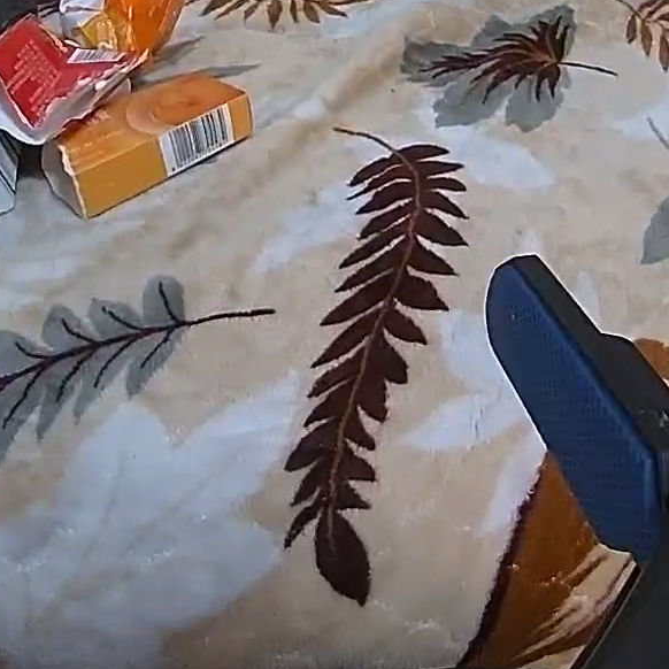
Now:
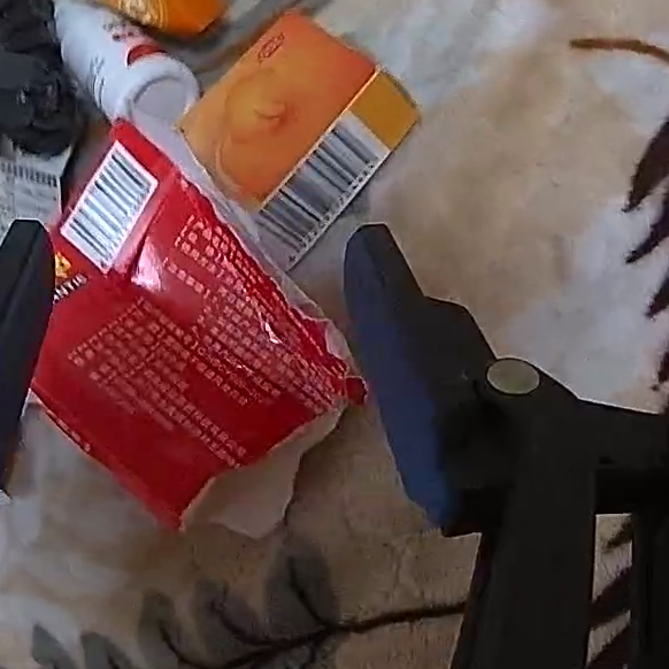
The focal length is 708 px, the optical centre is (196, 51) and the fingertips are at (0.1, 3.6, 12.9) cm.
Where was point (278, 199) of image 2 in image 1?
[182, 130]
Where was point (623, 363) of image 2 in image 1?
[342, 229]
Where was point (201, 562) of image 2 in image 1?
[97, 288]
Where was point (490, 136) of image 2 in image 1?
[286, 146]
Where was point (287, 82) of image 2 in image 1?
[194, 93]
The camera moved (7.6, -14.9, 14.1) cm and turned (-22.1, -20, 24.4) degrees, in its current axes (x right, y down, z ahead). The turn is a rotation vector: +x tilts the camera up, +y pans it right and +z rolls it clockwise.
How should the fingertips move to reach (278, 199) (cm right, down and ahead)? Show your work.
Same point in image 1: (182, 130)
Lens distortion: small
Corrected for the turn = (182, 130) rotated by (22.1, 20, -24.4) degrees = (413, -205)
Disparity in y = -205 - 199 = -404 px
Pixels from centre = -205 - 51 = -256 px
Depth = (focal length × move down - pixels from centre × move ahead) / disparity = (708 × (-14.9) - (-256) × 14.1) / (-404) = (-10549.2 - (-3609.6)) / (-404) = -6939.6 / (-404) = 17.2 cm
Right of the camera = (x - centre x) × depth / focal length = (278 - 196) × 17.2 / 708 = 2.0 cm
Down from the camera = (y - centre y) × depth / focal length = (199 - 51) × 17.2 / 708 = 3.6 cm
Offset = (right, down, depth) - fingertips = (2.0, 3.6, 17.2) - (0.1, 3.6, 12.9) = (1.9, 0.0, 4.3) cm
Between the fingers? no
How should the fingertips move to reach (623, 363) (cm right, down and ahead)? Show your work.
Same point in image 1: (342, 229)
Lens distortion: too large to triangulate
Estimated depth ≈ 11.7 cm
Right of the camera ≈ 8.9 cm
Down from the camera ≈ 6.5 cm
Offset = (right, down, depth) - fingertips = (8.9, 6.5, 11.7) - (0.1, 3.6, 12.9) = (8.8, 2.9, -1.2) cm
Between the fingers? no
